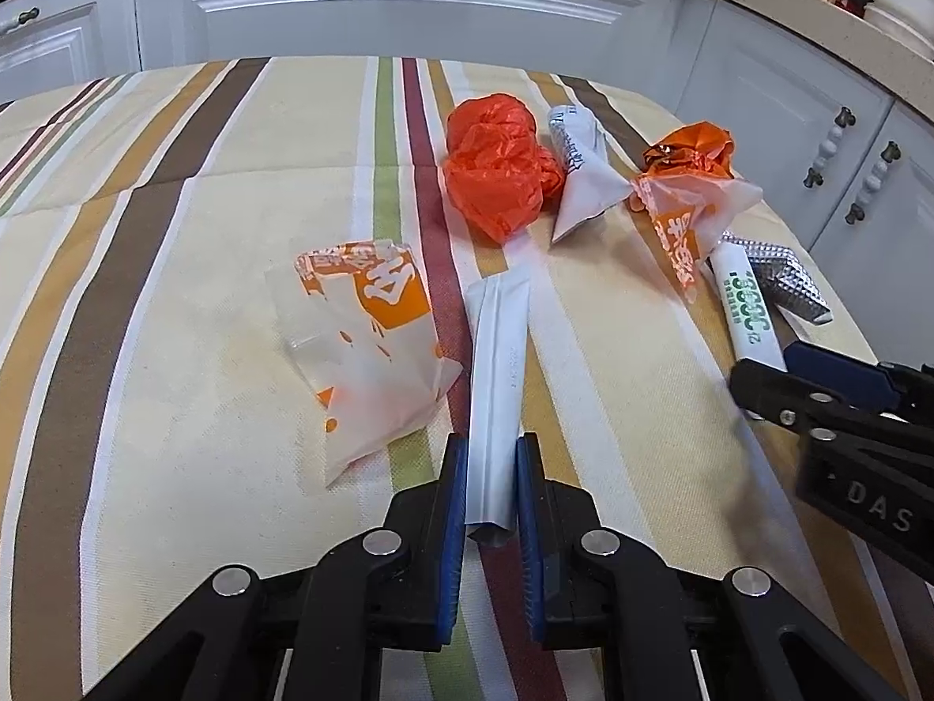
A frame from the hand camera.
Q1. If the long white wrapper at 499,299 slid into the shiny embossed foil wrapper at 784,280, which way would the shiny embossed foil wrapper at 784,280 get knocked from the camera's view, left or right?
A1. right

Q2. From the viewpoint of someone facing the lens, which side is the shiny embossed foil wrapper at 784,280 on when compared to the long white wrapper at 499,299, right or left?
A2. left

Q3. If the gripper ignored the item closer to the image's bottom edge, which of the white sachet at 595,188 or the long white wrapper at 499,299 would it pick?
A3. the white sachet

